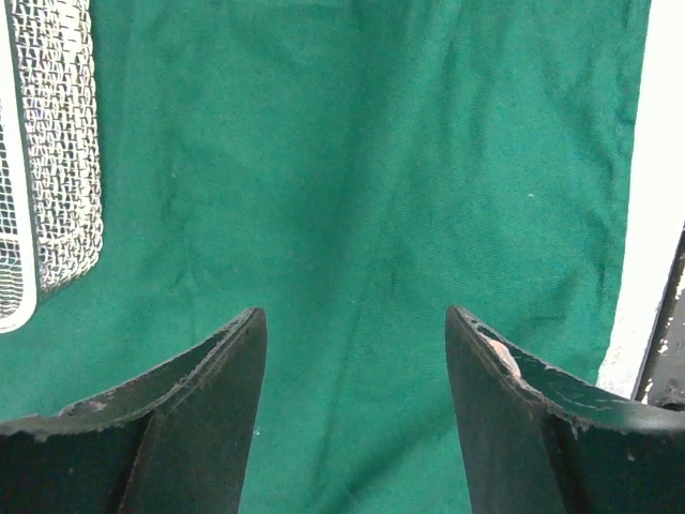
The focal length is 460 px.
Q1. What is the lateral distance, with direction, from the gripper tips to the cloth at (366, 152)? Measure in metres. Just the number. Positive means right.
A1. 0.006

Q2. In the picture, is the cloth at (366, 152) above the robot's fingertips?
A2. yes

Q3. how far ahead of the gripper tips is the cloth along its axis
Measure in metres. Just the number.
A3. 0.115

